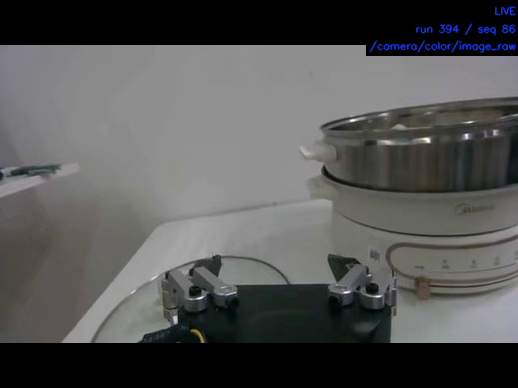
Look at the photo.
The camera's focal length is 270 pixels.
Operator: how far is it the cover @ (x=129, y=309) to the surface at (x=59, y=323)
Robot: 25.9 in.
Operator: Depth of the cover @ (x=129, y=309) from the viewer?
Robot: 16.0 in.
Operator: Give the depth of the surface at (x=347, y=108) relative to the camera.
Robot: 26.0 in.
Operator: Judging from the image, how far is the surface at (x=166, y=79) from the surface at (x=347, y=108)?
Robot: 17.5 in.
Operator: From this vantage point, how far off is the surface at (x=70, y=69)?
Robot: 24.3 in.
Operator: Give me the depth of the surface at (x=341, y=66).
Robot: 24.8 in.
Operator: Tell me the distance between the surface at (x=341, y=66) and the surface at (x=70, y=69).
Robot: 24.9 in.
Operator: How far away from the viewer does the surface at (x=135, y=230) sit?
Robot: 29.5 in.
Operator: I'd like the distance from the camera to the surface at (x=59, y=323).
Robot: 33.1 in.
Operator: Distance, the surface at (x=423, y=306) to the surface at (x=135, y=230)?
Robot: 27.5 in.
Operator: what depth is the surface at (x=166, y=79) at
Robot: 24.8 in.
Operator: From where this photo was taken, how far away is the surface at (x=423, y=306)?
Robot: 12.9 in.
